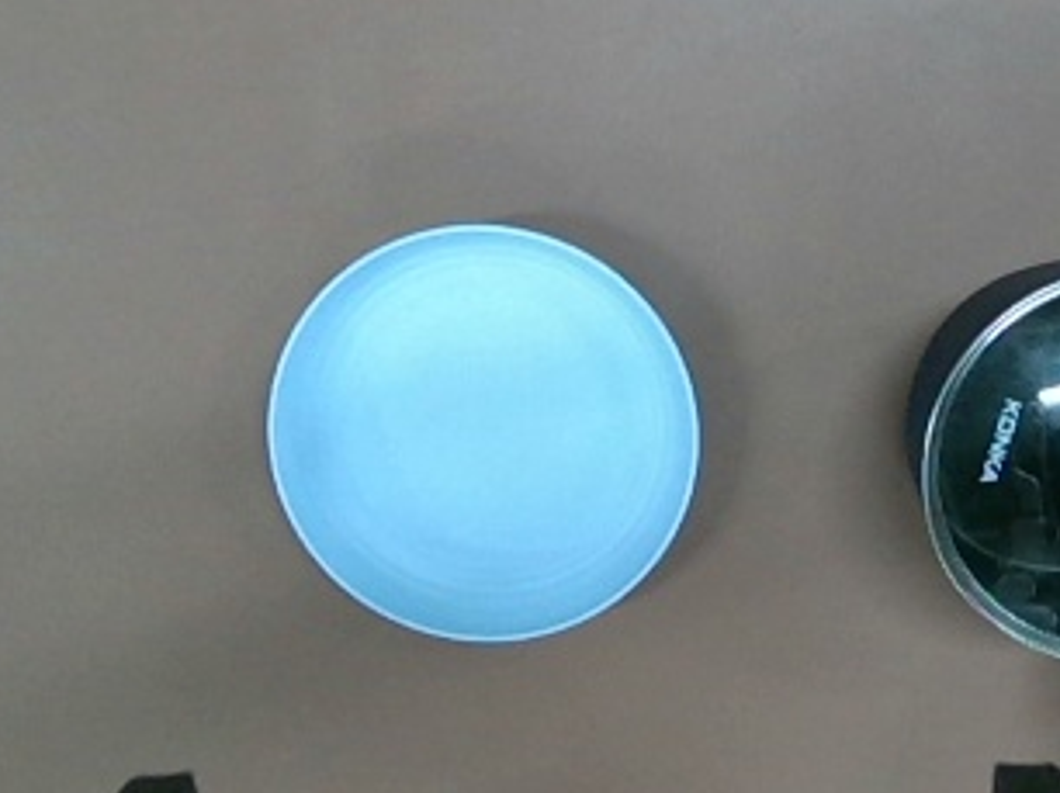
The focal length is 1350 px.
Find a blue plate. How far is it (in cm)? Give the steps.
Pixel: (483, 427)
Edge pixels: (268, 434), (701, 434)
Size in the image = 701 − 268 = 433 px
Real size ≈ 20.2 cm
Distance = focal length × real size / size in the image = 1350 × 20.2 / 433 = 63.0 cm
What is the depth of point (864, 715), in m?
0.659
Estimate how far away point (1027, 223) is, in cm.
62.7
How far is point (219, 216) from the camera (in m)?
0.631
